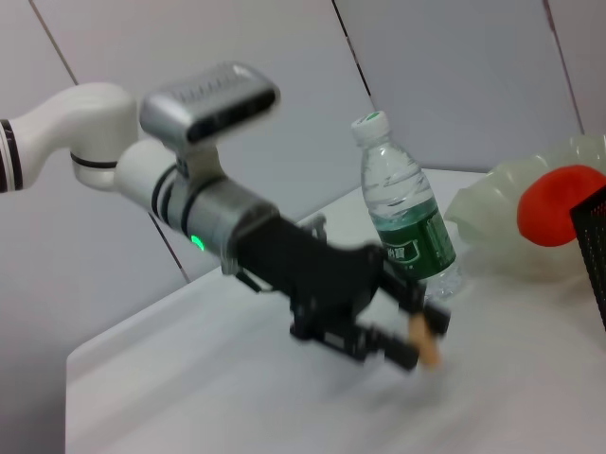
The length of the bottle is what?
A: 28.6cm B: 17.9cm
B
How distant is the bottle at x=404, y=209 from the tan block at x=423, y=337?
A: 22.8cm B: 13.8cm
B
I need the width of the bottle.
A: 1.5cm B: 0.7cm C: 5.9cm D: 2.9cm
C
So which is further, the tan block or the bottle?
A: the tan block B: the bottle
B
